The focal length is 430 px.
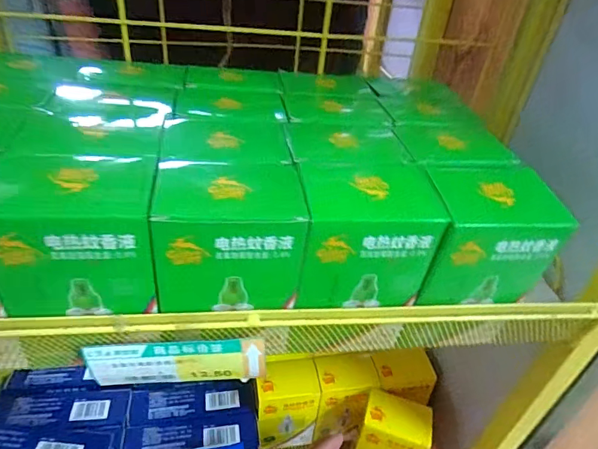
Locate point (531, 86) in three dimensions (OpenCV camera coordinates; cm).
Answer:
(18.5, -11.0, 34.4)

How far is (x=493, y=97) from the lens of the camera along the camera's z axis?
373mm

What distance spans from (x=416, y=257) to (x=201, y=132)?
5.17 inches

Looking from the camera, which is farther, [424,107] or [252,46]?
[252,46]

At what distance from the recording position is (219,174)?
0.202m

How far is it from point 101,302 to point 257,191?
3.54 inches

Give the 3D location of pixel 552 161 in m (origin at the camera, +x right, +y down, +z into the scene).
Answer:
(0.197, -0.049, 0.335)

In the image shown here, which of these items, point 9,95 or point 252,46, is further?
point 252,46

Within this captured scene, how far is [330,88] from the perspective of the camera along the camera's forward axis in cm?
31.2

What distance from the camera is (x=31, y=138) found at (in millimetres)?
206

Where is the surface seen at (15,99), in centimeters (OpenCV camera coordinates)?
(-15.6, -6.8, 23.6)

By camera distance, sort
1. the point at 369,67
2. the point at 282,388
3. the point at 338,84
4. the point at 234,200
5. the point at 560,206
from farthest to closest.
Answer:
the point at 369,67
the point at 282,388
the point at 338,84
the point at 560,206
the point at 234,200

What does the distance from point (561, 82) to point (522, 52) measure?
0.046m

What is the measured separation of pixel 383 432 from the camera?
0.424m

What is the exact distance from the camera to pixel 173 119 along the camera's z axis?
0.242 meters

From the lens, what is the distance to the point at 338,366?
0.479 metres

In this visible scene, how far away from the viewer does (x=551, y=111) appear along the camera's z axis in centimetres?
32.7

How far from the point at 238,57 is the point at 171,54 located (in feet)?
0.232

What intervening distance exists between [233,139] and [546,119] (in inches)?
9.86

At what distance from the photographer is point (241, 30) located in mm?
459

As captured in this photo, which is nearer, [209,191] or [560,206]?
[209,191]

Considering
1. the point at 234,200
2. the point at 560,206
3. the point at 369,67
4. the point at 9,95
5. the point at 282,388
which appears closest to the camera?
the point at 234,200
